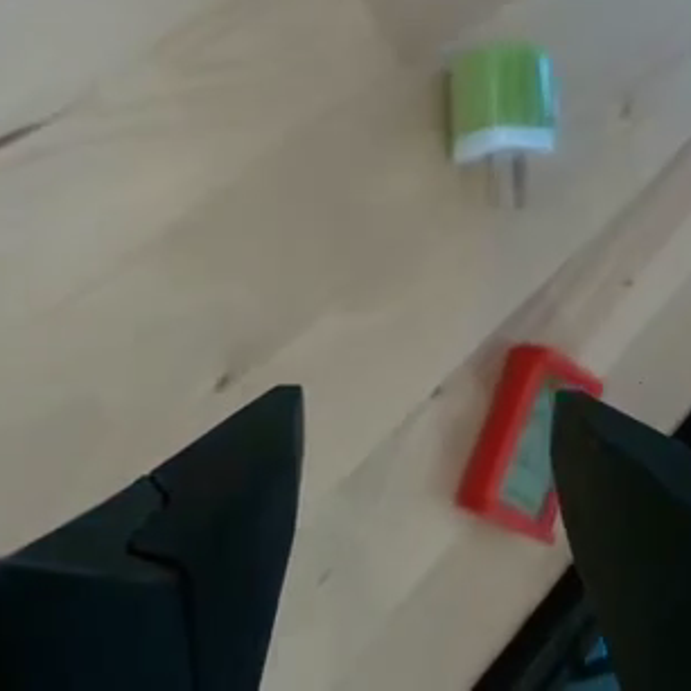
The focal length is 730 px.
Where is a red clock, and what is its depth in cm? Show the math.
Position in the image: (509, 486)
Edges: (503, 525), (559, 355)
Apparent size = √((559 - 503)² + (525 - 355)²) = 179 px
Actual size ≈ 6.1 cm
Depth = focal length · actual size / apparent size = 730 · 6.1 / 179 = 24.9 cm
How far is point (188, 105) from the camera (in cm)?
21.2
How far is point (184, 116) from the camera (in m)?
0.211
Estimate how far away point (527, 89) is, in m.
0.236
